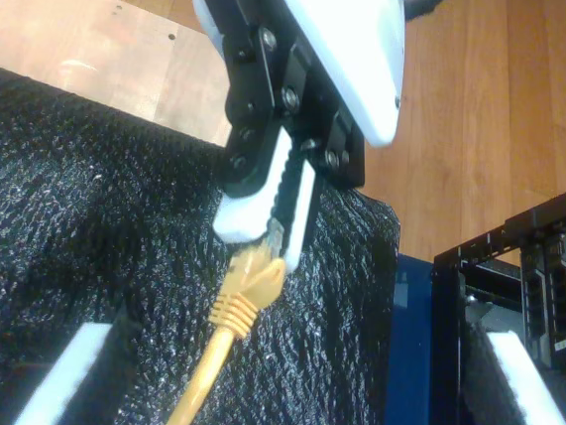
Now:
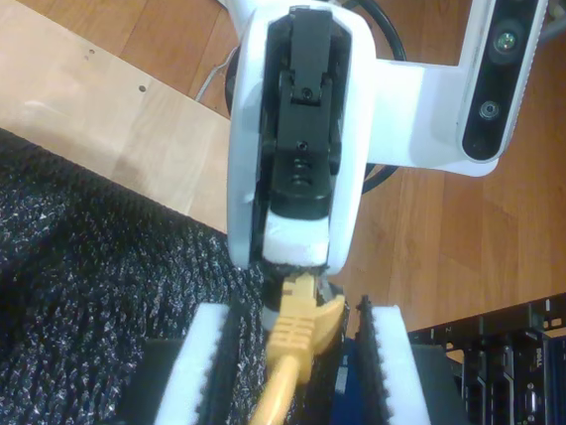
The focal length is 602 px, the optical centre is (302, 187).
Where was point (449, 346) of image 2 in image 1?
[507, 248]
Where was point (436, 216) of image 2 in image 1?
[504, 148]
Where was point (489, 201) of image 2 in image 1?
[560, 125]
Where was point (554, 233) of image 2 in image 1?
out of view
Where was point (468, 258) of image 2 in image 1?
[543, 186]
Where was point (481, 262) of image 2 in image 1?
[557, 189]
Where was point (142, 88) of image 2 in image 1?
[171, 37]
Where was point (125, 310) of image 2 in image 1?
[174, 237]
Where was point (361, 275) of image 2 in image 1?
[430, 215]
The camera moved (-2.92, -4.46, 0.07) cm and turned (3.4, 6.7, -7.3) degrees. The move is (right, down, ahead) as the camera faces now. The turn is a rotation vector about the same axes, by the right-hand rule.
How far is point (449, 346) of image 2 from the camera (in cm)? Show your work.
In image 1: (507, 248)
Lens distortion: small
With the camera's turn undone = (507, 248) rotated by (-3.4, -6.7, 7.3) degrees = (421, 302)
Parallax in y = 302 − 346 = -44 px
Pixels from centre = 302 − 187 = 115 px
Depth = (focal length × move down − pixels from centre × move ahead) / parallax = (602 × (-4.46) − 115 × 0.07) / (-44) = (-2684.92 − 8.05) / (-44) = -2692.97 / (-44) = 61.2 cm
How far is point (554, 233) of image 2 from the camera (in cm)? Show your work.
In image 1: out of view, so can't triangulate
Depth by eye ≈ 284.4 cm
